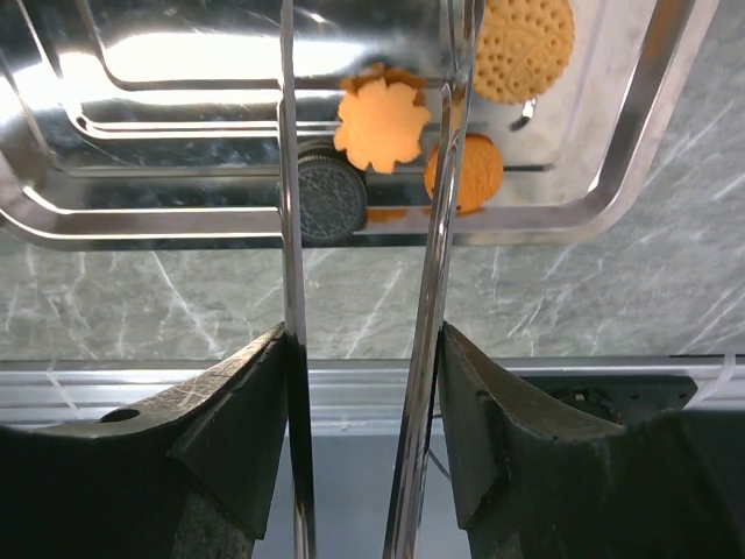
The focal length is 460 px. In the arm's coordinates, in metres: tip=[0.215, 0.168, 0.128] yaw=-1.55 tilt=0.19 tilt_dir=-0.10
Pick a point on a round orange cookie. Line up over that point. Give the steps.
Round orange cookie: pixel (378, 133)
Where the gripper would land: (368, 175)
Offset right in the image: about 0.006 m
Offset up in the image: about 0.025 m
Image right, in the arm's axes = (cos(yaw), sin(yaw)) = (cos(-1.55), sin(-1.55)) = (0.021, -1.000)
Image up, in the arm's axes = (-sin(yaw), cos(yaw)) = (1.000, 0.021)
Move = offset right * image right + offset up * image up = 0.006 * (0.021, -1.000) + 0.025 * (1.000, 0.021) = (0.025, -0.005) m
Goal = tip + move = (0.215, 0.168) + (0.025, -0.005) = (0.240, 0.163) m
Length of the move = sqrt(0.025^2 + (-0.005)^2) = 0.025 m
Already lined up (within 0.02 m)? 0.025 >= 0.02, so no
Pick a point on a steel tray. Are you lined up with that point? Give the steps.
Steel tray: pixel (137, 104)
Where the gripper would land: (368, 175)
Offset right in the image: about -0.108 m
Offset up in the image: about 0.036 m
Image right, in the arm's axes = (cos(yaw), sin(yaw)) = (cos(-1.55), sin(-1.55)) = (0.021, -1.000)
Image up, in the arm's axes = (-sin(yaw), cos(yaw)) = (1.000, 0.021)
Move = offset right * image right + offset up * image up = -0.108 * (0.021, -1.000) + 0.036 * (1.000, 0.021) = (0.034, 0.109) m
Goal = tip + move = (0.215, 0.168) + (0.034, 0.109) = (0.249, 0.277) m
Length of the move = sqrt(0.034^2 + 0.109^2) = 0.114 m
Lined up (within 0.02 m)? 0.114 >= 0.02, so no
